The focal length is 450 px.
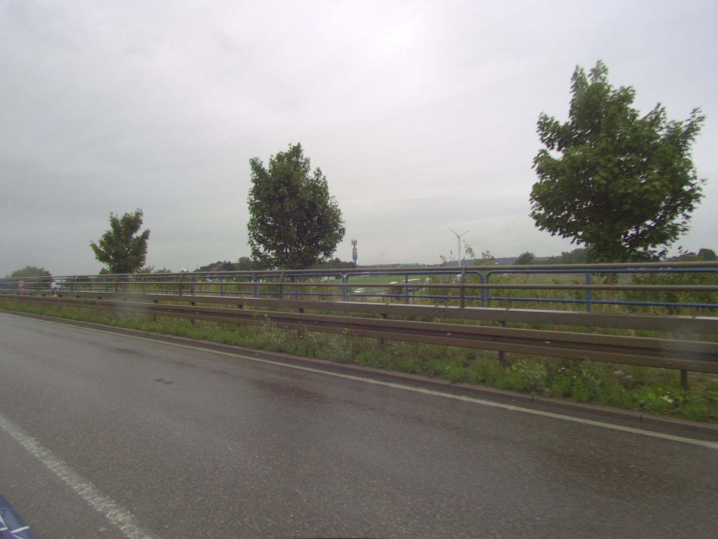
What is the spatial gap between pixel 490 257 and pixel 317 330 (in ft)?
23.9

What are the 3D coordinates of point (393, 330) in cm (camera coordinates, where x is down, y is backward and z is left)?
(91, -693, -52)

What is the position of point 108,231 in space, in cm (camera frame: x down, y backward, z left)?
(-264, -3178, 1829)

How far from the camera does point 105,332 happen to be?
12449mm

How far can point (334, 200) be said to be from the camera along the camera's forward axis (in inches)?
737

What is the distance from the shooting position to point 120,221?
107 ft

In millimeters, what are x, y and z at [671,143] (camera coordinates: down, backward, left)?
(-2626, -9888, -6651)

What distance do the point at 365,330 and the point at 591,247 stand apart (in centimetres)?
784

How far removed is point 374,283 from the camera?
7522 millimetres

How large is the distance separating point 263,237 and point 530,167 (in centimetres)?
1134

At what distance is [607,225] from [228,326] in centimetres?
936

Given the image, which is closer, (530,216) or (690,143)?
(690,143)

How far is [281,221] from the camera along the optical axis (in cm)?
1776

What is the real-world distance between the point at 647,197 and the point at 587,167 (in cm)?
135

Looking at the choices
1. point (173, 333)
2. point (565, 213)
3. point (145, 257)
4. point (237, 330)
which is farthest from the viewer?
point (145, 257)

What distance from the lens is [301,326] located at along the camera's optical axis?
806cm

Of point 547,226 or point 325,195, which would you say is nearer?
point 547,226

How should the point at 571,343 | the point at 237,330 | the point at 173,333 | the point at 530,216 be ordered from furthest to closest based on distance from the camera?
the point at 530,216
the point at 173,333
the point at 237,330
the point at 571,343

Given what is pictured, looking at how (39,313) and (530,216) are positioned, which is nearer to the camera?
(530,216)

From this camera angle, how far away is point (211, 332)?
9.62 metres

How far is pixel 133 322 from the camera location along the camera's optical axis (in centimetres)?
1231

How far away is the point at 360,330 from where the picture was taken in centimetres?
731

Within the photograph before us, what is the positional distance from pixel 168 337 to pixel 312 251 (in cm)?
944
